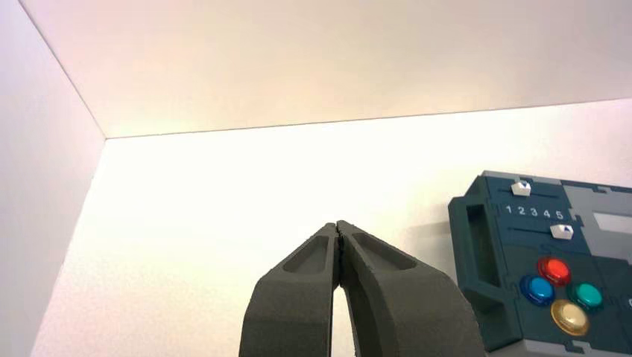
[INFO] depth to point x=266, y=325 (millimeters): 69
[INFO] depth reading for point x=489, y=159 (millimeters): 532
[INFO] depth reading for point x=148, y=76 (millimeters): 467
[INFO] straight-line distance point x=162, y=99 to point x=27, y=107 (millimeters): 164
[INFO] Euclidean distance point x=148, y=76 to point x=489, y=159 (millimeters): 547
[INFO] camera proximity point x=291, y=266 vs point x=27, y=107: point x=291, y=266
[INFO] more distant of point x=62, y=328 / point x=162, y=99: point x=162, y=99
